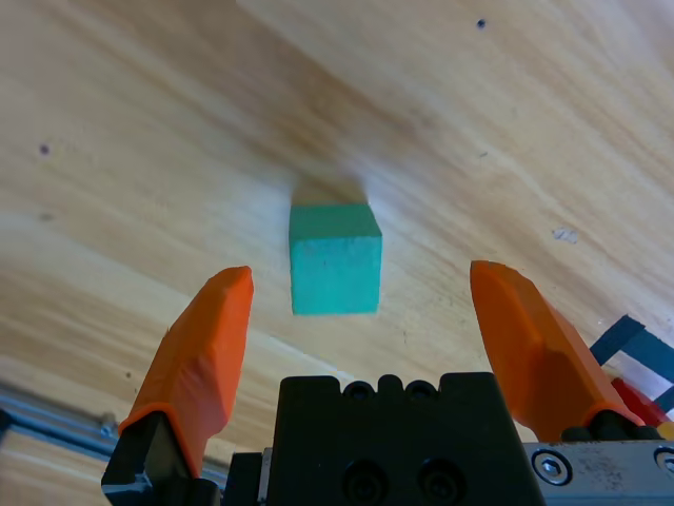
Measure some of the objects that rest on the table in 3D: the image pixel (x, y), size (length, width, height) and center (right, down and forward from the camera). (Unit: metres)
- green cube: [335, 250]; [0.040, 0.039, 0.041]; [-0.002, 0.001, 0.202] m

